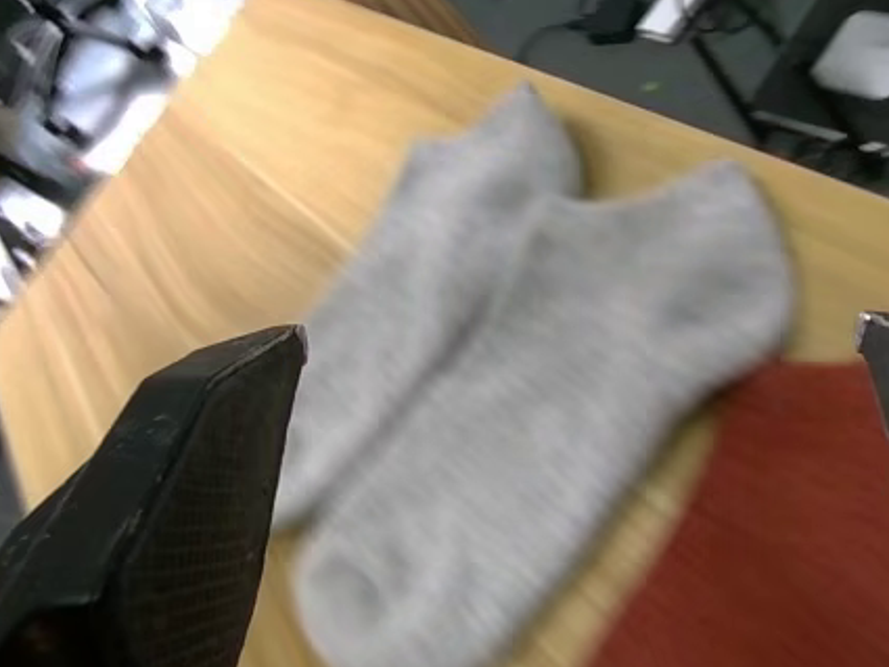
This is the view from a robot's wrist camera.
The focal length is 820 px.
Find the depth of the sock at (634, 304). (Unit: cm)
Answer:
24.2 centimeters
Give an estimate of the overall length of the sock at (634, 304). (Unit: cm)
Answer:
19.4 centimeters
